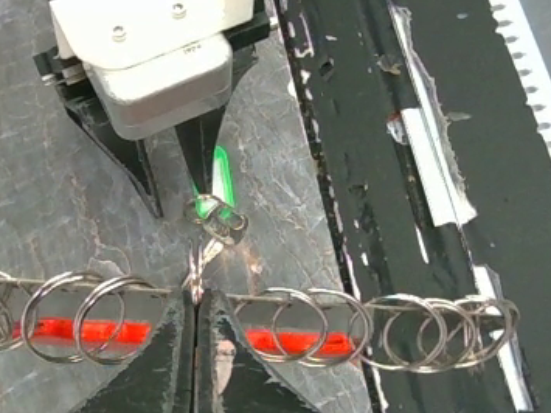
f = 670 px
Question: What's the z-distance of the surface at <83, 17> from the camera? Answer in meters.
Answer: 0.202 meters.

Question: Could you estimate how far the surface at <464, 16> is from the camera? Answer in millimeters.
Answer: 394 millimeters.

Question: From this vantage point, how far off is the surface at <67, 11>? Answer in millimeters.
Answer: 202 millimeters.

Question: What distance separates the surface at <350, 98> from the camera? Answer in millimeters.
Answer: 391 millimeters.

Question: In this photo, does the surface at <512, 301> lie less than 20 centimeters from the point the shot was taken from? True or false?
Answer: False.

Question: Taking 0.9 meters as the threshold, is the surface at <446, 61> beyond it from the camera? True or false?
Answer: False.

